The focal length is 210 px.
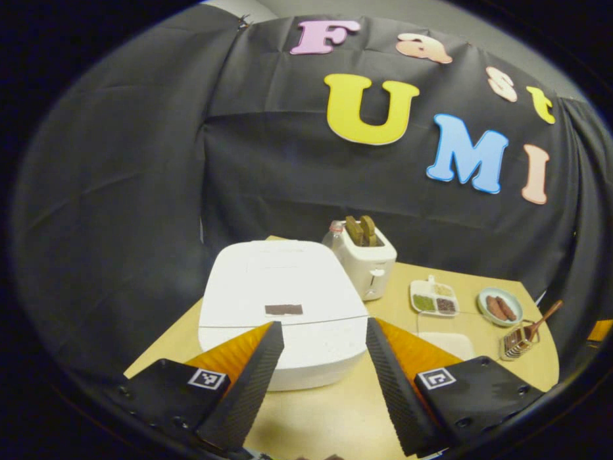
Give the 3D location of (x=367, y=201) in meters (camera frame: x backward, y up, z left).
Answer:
(-0.818, 0.132, -0.245)

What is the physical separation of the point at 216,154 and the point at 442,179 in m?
1.010

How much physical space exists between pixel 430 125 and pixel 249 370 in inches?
36.80

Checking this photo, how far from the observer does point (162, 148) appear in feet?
2.109

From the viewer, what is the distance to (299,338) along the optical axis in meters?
0.256

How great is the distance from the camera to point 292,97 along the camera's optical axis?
28.42 inches

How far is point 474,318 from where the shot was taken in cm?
46.5

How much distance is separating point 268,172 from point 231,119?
0.355 metres

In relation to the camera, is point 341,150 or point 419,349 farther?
point 341,150

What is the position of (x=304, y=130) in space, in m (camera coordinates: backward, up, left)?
(-0.768, 0.458, 0.017)

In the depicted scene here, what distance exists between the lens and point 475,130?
565mm

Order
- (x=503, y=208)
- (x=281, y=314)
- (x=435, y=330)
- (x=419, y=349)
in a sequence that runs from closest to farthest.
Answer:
1. (x=419, y=349)
2. (x=281, y=314)
3. (x=435, y=330)
4. (x=503, y=208)

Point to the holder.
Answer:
(519, 345)

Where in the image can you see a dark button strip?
(283, 309)

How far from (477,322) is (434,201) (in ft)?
1.856

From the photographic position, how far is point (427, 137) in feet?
2.147

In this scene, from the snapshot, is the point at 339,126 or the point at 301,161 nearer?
the point at 339,126

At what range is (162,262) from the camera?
0.746 m

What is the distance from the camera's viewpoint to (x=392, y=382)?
2.56 inches
